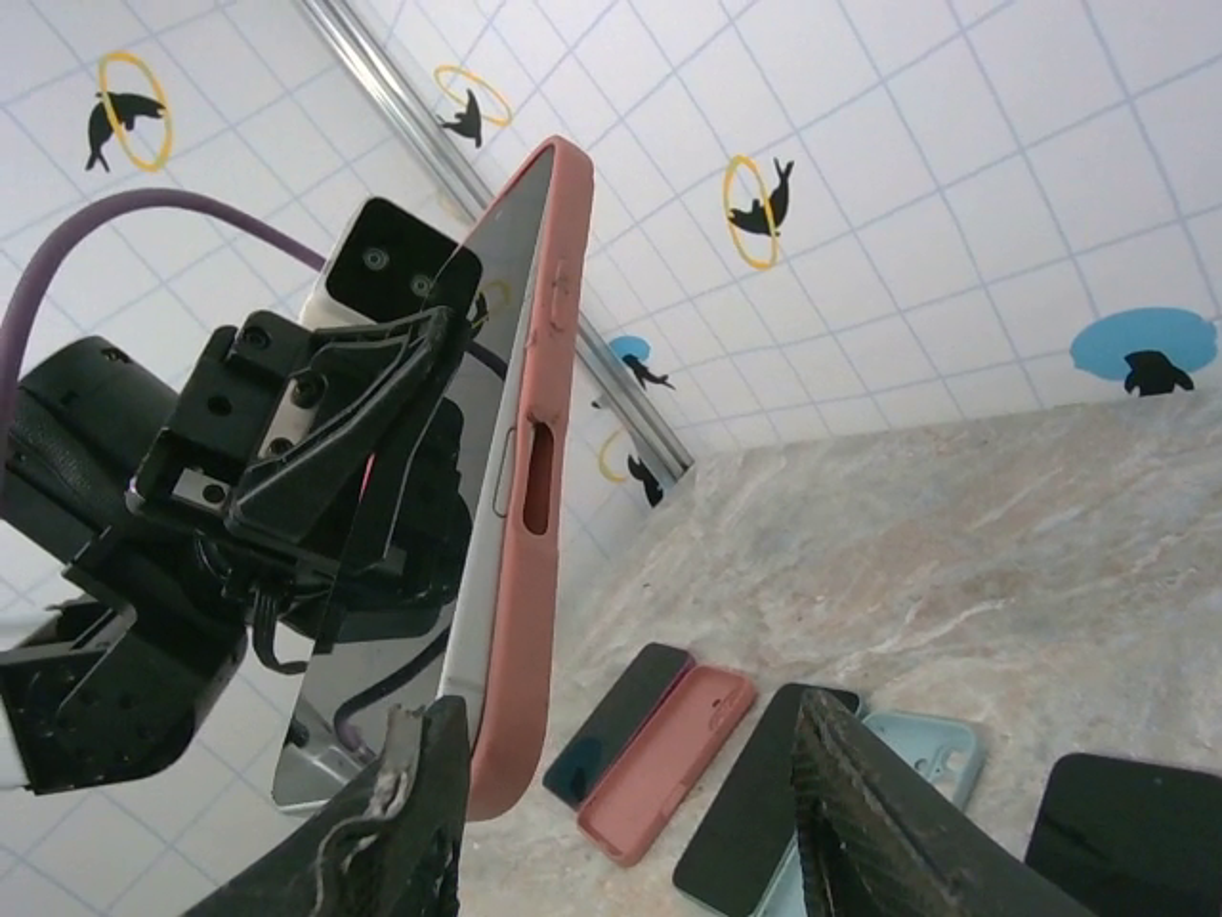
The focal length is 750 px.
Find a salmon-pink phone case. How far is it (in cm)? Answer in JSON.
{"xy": [631, 807], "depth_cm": 50.7}
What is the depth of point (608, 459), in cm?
97.0
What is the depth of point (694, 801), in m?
0.480
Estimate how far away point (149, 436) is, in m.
0.272
